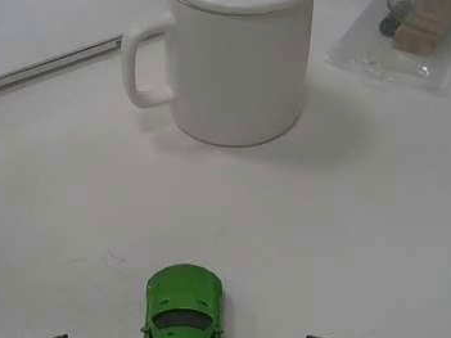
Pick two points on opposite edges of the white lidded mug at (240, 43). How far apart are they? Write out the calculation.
Real size ≈ 10.0 cm
Edge pixels: (140, 33), (309, 50)
Size in pixels = √((309 - 140)² + (50 - 33)²) = 170 px
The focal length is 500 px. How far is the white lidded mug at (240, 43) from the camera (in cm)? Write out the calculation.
Distance from the camera = focal length × real size / size in pixels = 500 × 10.0 / 170 = 29.4 cm
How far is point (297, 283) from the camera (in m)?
0.261
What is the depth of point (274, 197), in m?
0.299
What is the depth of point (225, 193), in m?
0.303
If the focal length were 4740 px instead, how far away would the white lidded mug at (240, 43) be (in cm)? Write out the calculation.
Distance from the camera = focal length × real size / size in pixels = 4740 × 10.0 / 170 = 278.8 cm
